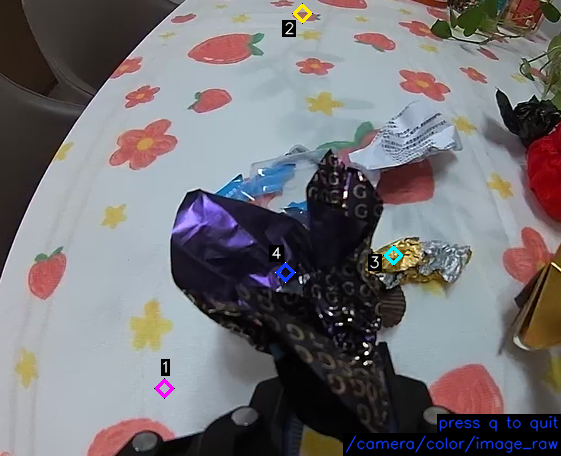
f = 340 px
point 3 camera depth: 0.155 meters.
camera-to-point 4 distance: 0.093 meters.
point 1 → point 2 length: 0.439 meters.
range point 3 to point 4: 0.081 meters.
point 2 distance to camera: 0.379 meters.
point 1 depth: 0.139 meters.
